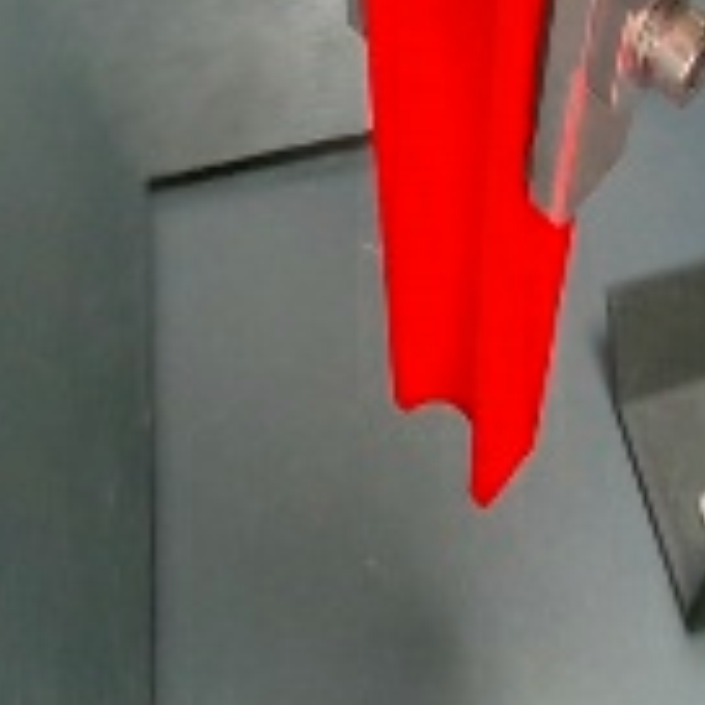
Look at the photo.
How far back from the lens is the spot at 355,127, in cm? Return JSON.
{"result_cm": 42.8}

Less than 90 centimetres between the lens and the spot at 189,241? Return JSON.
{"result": true}

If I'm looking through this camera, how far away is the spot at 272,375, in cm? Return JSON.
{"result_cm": 38.3}

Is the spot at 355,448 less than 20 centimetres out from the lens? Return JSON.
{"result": false}

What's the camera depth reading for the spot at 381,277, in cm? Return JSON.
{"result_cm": 40.2}

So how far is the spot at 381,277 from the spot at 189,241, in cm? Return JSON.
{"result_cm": 9.9}

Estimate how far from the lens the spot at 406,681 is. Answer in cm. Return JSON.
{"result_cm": 32.3}

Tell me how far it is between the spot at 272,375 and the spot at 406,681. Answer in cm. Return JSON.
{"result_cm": 12.1}

